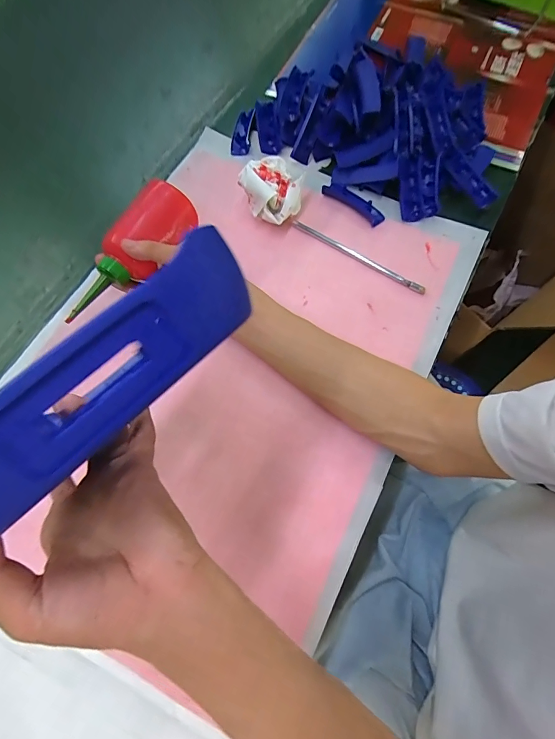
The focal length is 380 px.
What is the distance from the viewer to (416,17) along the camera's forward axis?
0.612 meters

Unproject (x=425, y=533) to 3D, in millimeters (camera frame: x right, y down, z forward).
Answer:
(191, 212, 493)

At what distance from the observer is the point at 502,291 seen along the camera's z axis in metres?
1.051

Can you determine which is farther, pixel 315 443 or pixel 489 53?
pixel 489 53

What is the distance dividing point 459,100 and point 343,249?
0.273 meters

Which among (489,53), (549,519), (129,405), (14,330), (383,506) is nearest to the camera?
(129,405)

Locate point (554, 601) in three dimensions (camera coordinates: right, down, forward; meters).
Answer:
(0.210, 0.176, 0.291)

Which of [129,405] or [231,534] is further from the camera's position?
[231,534]

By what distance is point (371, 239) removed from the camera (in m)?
0.474

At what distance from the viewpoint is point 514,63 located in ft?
2.012

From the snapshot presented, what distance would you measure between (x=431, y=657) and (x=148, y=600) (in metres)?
0.364

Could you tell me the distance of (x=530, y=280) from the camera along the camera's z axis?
1.140 meters

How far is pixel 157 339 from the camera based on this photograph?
14.5 centimetres

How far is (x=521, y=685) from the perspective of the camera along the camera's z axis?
11.23 inches

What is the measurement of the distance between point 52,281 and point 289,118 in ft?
1.208

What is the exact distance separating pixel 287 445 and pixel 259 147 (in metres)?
0.396

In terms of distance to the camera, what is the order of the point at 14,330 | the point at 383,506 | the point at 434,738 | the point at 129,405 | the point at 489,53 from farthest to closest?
the point at 489,53 → the point at 383,506 → the point at 14,330 → the point at 434,738 → the point at 129,405

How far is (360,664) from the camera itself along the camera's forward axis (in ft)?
1.343

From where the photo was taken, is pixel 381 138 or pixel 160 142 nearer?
pixel 381 138

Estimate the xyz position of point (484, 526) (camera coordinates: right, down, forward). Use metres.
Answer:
(0.213, 0.161, 0.394)

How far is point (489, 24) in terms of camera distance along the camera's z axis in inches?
24.04

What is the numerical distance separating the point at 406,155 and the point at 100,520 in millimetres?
512

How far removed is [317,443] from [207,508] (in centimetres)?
12.4
